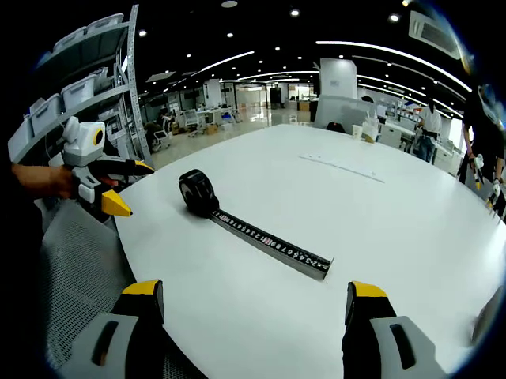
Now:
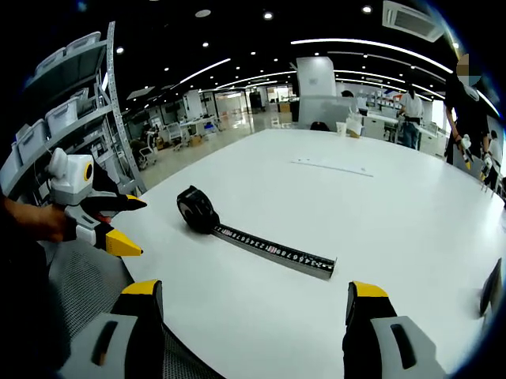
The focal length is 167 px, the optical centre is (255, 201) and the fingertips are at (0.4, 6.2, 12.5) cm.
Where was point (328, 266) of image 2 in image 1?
[323, 266]
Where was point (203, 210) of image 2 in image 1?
[203, 193]
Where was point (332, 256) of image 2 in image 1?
[328, 256]
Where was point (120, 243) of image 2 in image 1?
[113, 203]
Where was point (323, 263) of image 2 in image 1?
[319, 262]
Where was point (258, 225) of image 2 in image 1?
[258, 215]
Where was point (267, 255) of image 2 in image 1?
[262, 246]
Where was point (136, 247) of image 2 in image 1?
[126, 208]
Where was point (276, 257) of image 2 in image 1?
[270, 250]
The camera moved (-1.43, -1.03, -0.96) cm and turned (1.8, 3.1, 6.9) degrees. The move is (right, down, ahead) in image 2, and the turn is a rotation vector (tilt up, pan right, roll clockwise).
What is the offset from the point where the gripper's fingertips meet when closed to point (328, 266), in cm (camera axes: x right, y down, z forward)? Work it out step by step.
Match in image 1: (323, 266)
Lens distortion: too large to triangulate
Estimated depth ≈ 21.3 cm
Right of the camera ≈ 10.5 cm
Down from the camera ≈ 9.4 cm
Offset = (right, down, depth) - fingertips = (10.5, 9.4, 21.3) - (0.4, 6.2, 12.5) = (10.1, 3.2, 8.8) cm
Between the fingers? no
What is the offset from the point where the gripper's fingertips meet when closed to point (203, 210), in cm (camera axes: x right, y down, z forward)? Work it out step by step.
Match in image 1: (203, 193)
Lens distortion: small
Without the rotation = (203, 193) rotated by (-1.8, -3.1, -6.9) degrees = (193, 205)
Disparity in x = 193 - 203 = -10 px
Pixels from centre = 193 - 255 = -62 px
Depth = (focal length × move right - pixels from centre × move ahead) / disparity = (167 × (-1.43) - (-62) × (-0.96)) / (-10) = (-238.81 - 59.52) / (-10) = -298.33 / (-10) = 29.8 cm
Right of the camera ≈ -9.6 cm
Down from the camera ≈ 1.7 cm
Offset = (right, down, depth) - fingertips = (-9.6, 1.7, 29.8) - (0.4, 6.2, 12.5) = (-10.0, -4.5, 17.3) cm
Between the fingers? no
